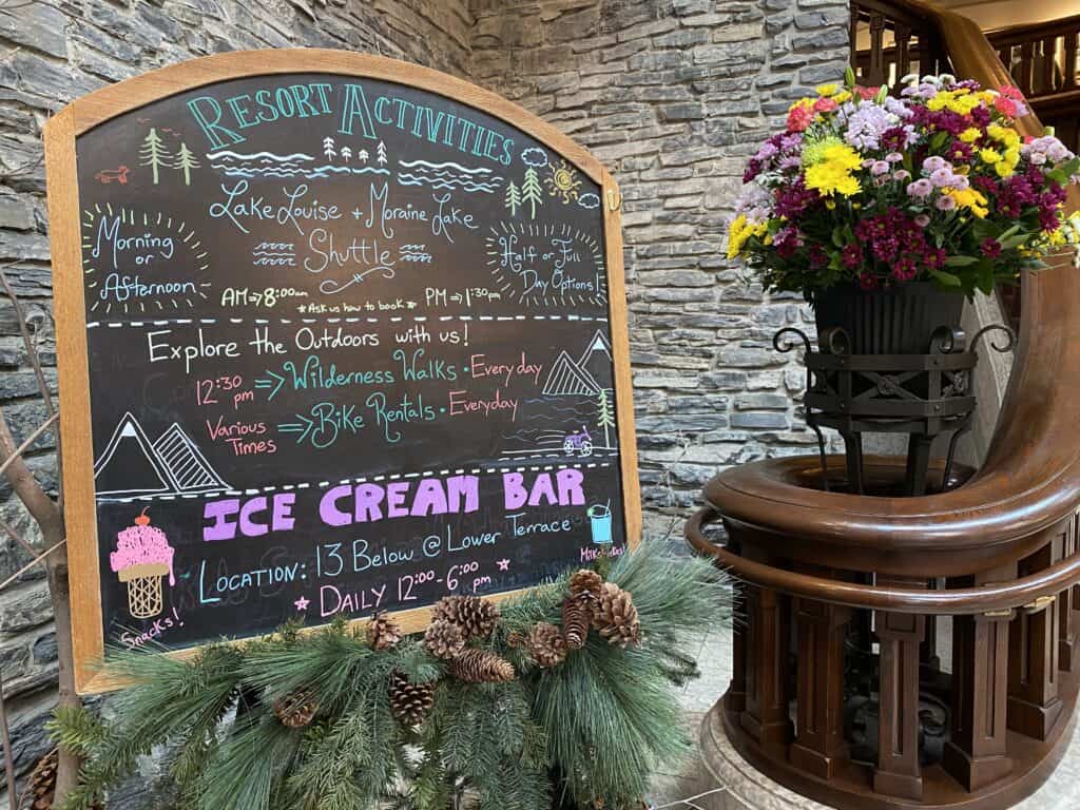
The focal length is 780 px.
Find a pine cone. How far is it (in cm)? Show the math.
Location: (617, 616)
Edge pixels: (604, 582), (627, 645)
Span in pixels = √((627 − 604)² + (645 − 582)²) = 67 px
True span ≈ 11.1 cm
Depth = focal length × true span ÷ span in pixels = 780 × 11.1 ÷ 67 = 129.2 cm
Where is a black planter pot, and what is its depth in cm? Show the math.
Location: (888, 315)
Edge pixels: (814, 316), (962, 313)
Span in pixels = √((962 − 814)² + (316 − 313)²) = 148 px
True span ≈ 30.7 cm
Depth = focal length × true span ÷ span in pixels = 780 × 30.7 ÷ 148 = 161.8 cm
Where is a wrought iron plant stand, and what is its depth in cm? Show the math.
Location: (891, 396)
Edge pixels: (807, 398), (974, 396)
Span in pixels = √((974 − 807)² + (398 − 396)²) = 167 px
True span ≈ 34.6 cm
Depth = focal length × true span ÷ span in pixels = 780 × 34.6 ÷ 167 = 161.6 cm
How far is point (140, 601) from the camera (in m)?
1.305
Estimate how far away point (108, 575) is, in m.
1.284
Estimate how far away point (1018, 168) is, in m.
1.545
